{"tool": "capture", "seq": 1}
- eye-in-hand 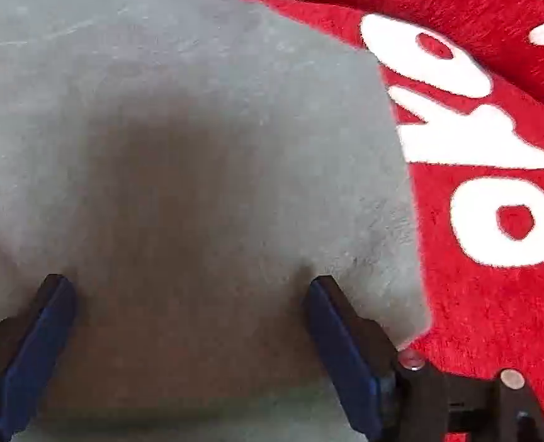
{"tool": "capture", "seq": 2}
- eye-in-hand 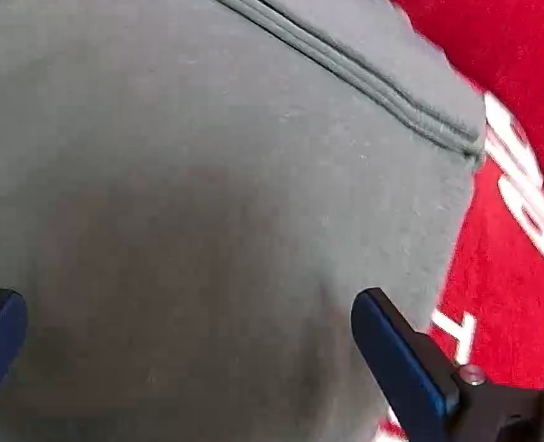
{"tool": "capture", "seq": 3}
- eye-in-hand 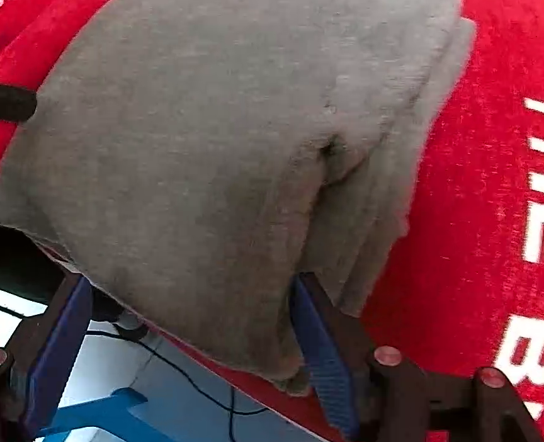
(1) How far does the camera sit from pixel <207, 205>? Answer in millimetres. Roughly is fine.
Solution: The camera's distance to pixel <207, 205> comes out to 145 mm.
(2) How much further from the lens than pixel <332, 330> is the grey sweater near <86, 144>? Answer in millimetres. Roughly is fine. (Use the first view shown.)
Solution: The depth gap between pixel <332, 330> and the farther grey sweater near <86, 144> is 33 mm.
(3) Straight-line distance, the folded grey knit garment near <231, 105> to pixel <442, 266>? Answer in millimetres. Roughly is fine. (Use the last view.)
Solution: As the crow flies, the folded grey knit garment near <231, 105> to pixel <442, 266> is 120 mm.
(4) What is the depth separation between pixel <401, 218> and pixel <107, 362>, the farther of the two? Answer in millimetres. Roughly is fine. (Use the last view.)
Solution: The range offset of pixel <107, 362> beyond pixel <401, 218> is 461 mm.
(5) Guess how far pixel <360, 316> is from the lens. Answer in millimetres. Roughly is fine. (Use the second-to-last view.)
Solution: Pixel <360, 316> has a depth from the camera of 116 mm.
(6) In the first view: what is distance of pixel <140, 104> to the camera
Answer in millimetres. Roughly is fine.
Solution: The camera's distance to pixel <140, 104> comes out to 149 mm.
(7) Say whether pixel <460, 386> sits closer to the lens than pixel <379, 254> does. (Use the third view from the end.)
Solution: yes
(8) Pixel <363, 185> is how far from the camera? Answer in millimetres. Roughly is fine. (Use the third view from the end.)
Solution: From the lens, pixel <363, 185> is about 159 mm away.
